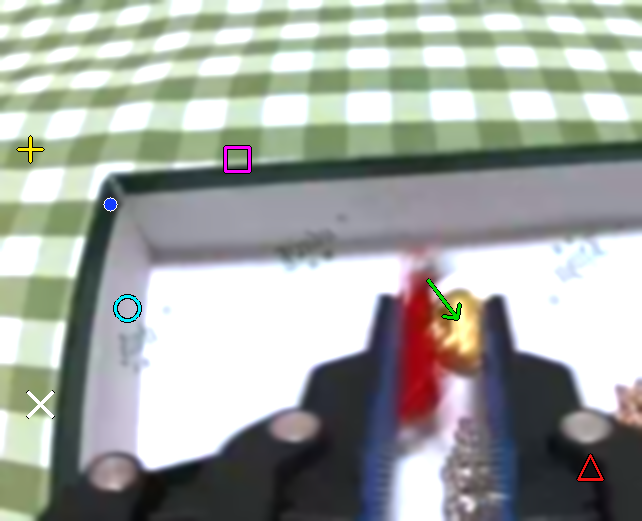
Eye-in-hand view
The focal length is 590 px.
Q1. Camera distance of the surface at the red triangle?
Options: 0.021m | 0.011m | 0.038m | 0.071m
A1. 0.071m

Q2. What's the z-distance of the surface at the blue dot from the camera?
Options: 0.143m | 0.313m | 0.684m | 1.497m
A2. 0.143m

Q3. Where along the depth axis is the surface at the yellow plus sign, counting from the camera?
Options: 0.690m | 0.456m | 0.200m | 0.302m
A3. 0.200m

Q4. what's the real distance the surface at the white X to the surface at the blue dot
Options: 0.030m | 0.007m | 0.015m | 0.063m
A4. 0.063m

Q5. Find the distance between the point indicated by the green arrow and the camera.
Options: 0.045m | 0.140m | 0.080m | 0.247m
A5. 0.140m

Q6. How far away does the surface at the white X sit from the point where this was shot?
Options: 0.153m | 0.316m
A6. 0.153m

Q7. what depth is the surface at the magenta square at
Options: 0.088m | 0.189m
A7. 0.189m

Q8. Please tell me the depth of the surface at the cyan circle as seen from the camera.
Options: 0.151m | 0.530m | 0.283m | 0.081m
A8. 0.151m

